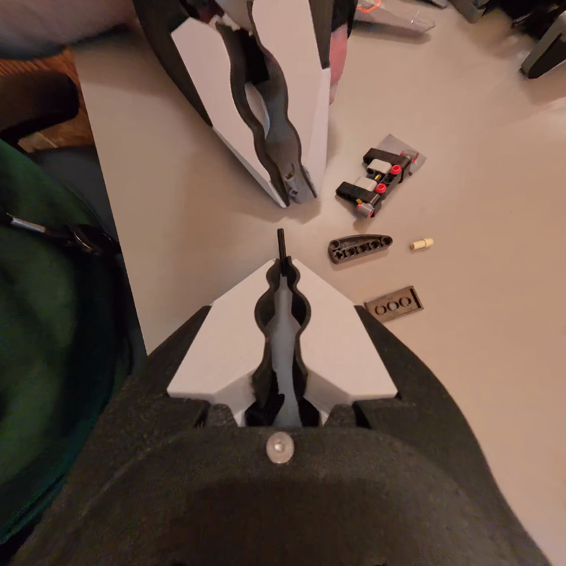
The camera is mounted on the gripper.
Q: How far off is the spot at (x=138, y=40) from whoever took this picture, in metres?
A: 0.221 metres.
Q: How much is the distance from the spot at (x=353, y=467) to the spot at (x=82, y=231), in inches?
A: 8.6 inches.
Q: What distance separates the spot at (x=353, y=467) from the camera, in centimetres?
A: 4.7 centimetres.
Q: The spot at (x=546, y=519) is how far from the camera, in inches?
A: 4.8 inches.
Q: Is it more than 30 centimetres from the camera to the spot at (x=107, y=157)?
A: No.
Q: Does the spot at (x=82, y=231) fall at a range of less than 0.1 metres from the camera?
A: No.
